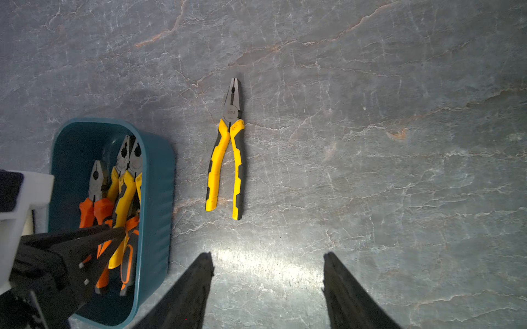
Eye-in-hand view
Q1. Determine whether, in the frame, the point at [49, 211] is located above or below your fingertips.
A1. In the frame, the point at [49, 211] is above the fingertips.

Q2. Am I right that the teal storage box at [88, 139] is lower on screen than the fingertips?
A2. No.

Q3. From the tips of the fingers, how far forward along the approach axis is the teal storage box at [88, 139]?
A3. Roughly 202 mm ahead of the tips.

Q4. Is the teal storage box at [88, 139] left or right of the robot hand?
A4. The answer is left.

